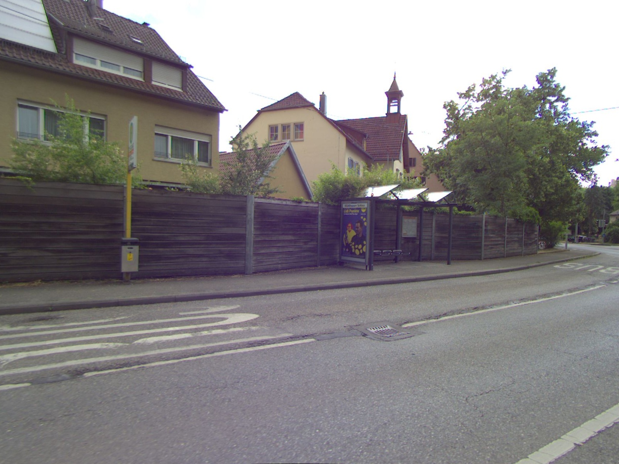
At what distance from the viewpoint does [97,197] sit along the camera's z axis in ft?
27.0

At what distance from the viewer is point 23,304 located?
5978 millimetres

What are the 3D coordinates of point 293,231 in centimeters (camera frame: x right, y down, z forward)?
(-50, -1, 1180)

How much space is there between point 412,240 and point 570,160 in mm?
37725

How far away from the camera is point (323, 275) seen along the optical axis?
10.1 meters

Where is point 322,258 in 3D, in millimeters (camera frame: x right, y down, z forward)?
(448, 860, 13010)

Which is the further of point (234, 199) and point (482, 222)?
point (482, 222)

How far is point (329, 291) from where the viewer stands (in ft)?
28.3

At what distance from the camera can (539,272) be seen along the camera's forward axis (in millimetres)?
13860

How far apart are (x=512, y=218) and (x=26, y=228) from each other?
22003 millimetres

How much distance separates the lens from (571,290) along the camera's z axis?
1062cm

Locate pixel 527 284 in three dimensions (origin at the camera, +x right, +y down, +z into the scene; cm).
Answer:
(624, 146, 1110)

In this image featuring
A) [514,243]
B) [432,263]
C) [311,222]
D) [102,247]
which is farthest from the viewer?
[514,243]

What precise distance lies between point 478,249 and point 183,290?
1479cm

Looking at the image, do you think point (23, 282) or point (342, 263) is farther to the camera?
point (342, 263)

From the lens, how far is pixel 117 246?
8.38m

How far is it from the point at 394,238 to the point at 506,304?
7135 millimetres

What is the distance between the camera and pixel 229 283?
845 centimetres

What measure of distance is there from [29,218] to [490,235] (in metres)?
18.6

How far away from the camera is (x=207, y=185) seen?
10.2 m

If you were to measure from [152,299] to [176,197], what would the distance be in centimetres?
294

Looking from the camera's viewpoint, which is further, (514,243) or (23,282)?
(514,243)

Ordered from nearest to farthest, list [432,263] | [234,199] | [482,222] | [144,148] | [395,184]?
[234,199] < [432,263] < [395,184] < [144,148] < [482,222]
